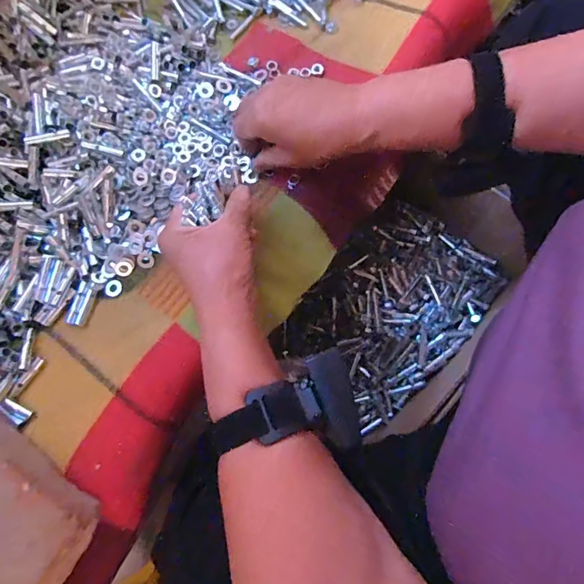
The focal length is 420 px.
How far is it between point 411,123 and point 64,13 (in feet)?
1.550

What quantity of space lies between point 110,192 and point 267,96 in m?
0.194

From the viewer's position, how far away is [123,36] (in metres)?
0.457

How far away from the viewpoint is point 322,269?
0.430 metres

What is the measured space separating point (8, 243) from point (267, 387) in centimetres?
31.1

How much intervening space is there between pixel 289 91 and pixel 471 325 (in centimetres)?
40.4

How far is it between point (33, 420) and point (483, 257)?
1.993ft

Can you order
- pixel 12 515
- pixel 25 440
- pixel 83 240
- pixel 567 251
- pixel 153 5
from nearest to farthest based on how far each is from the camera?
pixel 567 251
pixel 12 515
pixel 25 440
pixel 83 240
pixel 153 5

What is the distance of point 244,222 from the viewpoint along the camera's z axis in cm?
34.5

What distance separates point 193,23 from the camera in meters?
0.489

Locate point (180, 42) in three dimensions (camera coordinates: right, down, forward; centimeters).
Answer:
(-12.5, -27.9, 45.9)

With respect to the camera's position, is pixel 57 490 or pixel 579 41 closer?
pixel 579 41

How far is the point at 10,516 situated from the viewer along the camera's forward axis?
327 millimetres

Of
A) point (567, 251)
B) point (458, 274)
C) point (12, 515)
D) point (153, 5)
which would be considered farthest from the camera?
point (458, 274)

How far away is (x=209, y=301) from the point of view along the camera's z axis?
316 mm

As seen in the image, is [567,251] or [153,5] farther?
[153,5]

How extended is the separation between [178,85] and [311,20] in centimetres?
16.8

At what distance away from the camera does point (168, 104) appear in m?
0.452

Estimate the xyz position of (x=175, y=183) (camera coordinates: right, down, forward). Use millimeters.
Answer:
(-120, -112, 429)

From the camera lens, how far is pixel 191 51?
1.525 ft

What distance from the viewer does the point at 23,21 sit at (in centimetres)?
47.4

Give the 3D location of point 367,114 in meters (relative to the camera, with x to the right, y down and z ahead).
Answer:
(0.061, -0.144, 0.337)

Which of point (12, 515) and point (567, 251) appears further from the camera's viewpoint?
point (12, 515)
